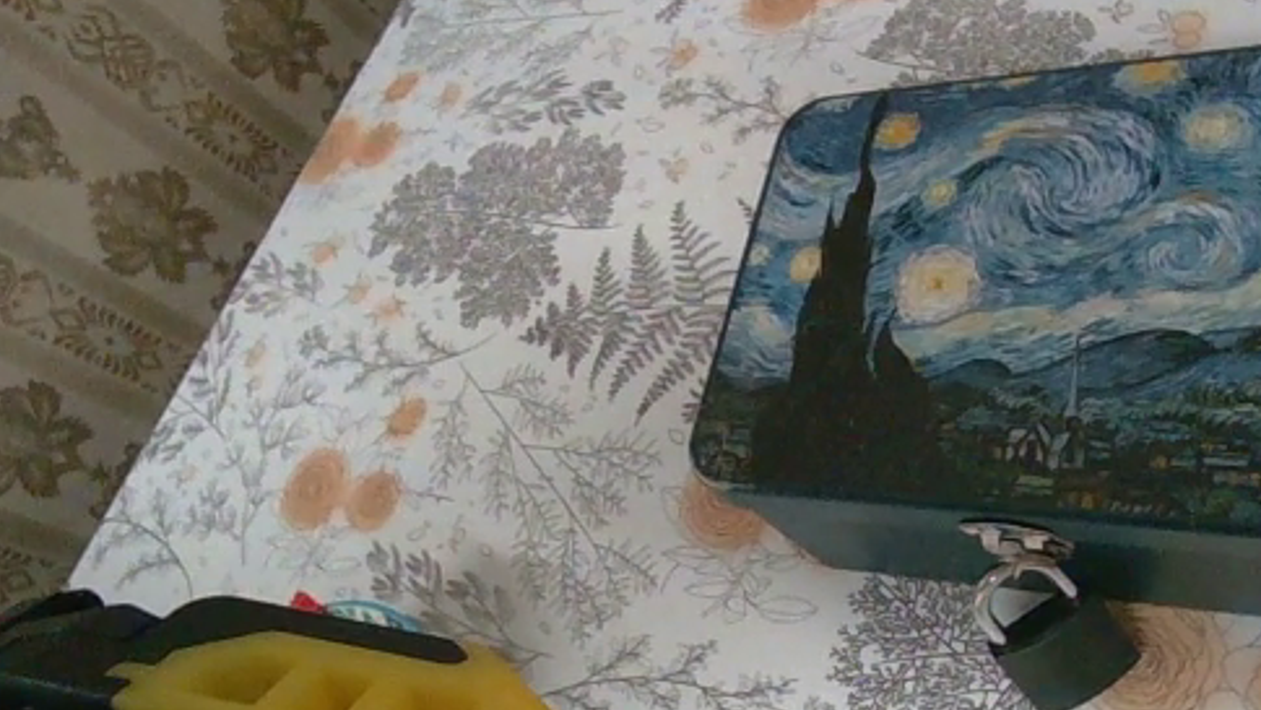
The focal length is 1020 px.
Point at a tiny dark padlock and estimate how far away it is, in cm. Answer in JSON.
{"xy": [1062, 641], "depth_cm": 26.2}
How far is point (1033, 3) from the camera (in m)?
0.387
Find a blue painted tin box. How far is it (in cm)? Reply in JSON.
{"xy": [1108, 274], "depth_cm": 24.4}
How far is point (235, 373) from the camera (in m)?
0.519
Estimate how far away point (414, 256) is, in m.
0.493
